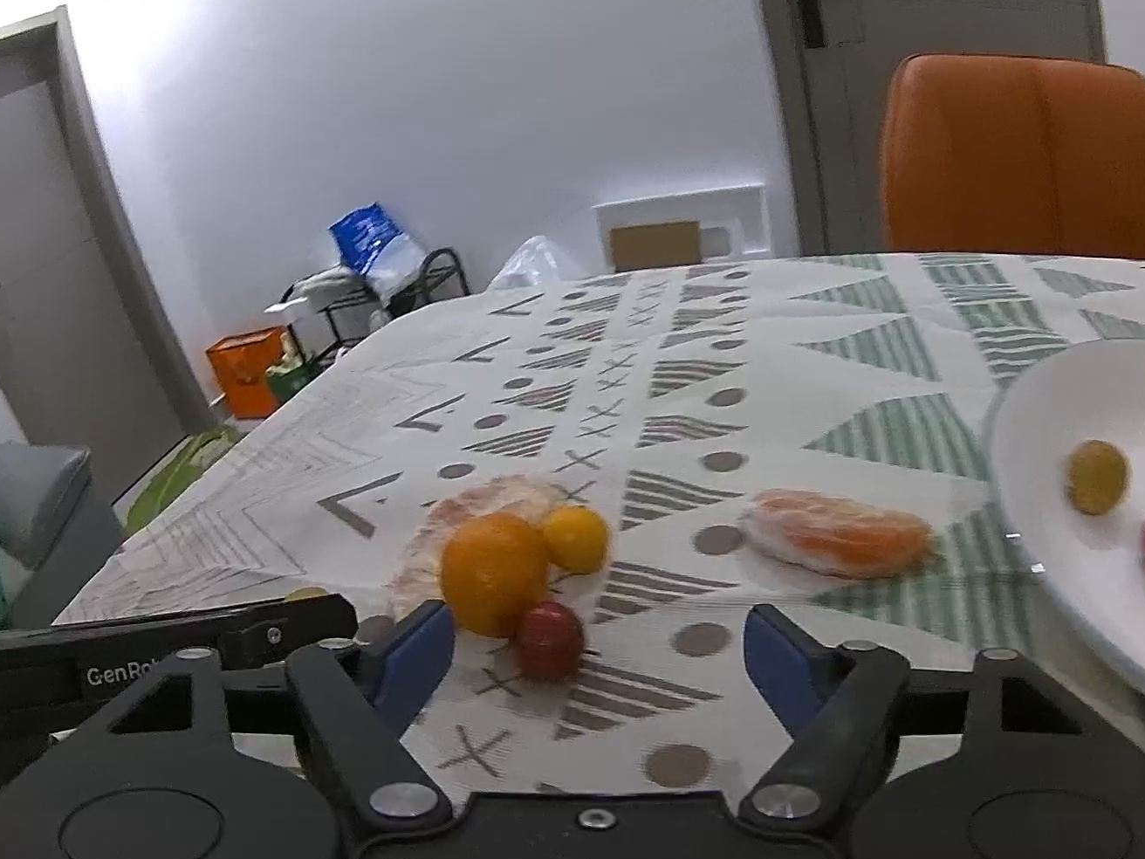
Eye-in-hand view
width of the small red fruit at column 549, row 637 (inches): 0.9
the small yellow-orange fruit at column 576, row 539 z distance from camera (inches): 9.1
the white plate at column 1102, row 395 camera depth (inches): 8.2
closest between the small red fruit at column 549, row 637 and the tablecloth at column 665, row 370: small red fruit
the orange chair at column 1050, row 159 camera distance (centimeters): 54.8
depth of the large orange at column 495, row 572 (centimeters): 20.7
